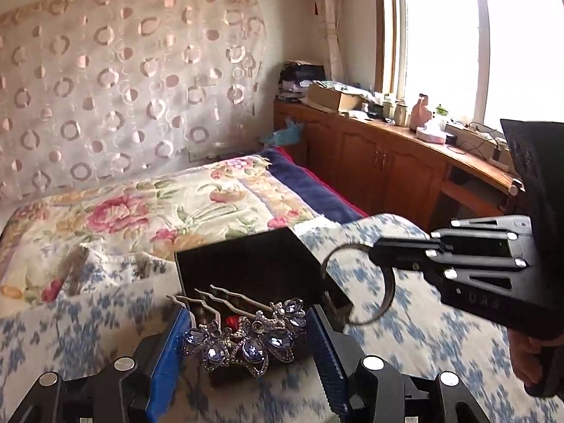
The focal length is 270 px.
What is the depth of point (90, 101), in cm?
143.3
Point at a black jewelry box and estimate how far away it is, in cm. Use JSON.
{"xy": [250, 260], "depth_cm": 29.7}
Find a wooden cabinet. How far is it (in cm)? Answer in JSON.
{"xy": [377, 156], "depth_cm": 136.1}
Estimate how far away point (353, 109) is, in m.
1.543
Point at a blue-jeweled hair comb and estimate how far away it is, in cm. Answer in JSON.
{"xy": [250, 340], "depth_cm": 11.4}
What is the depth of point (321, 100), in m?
1.628
